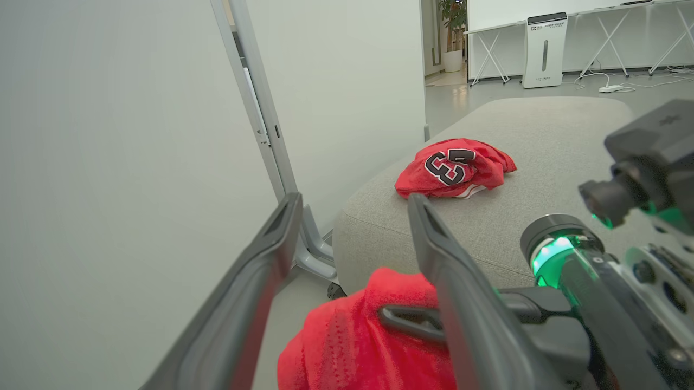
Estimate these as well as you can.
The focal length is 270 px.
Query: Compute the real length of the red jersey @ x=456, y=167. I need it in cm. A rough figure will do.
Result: 21 centimetres, roughly.
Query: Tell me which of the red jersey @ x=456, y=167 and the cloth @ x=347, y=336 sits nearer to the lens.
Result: The cloth, it seems.
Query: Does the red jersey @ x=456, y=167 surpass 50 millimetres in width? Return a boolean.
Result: True
